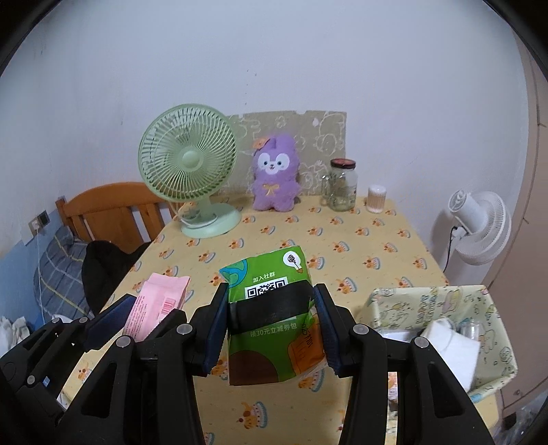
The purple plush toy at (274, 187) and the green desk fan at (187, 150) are 0.269 m apart.
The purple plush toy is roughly 0.120 m across.
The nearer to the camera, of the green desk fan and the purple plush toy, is the green desk fan.
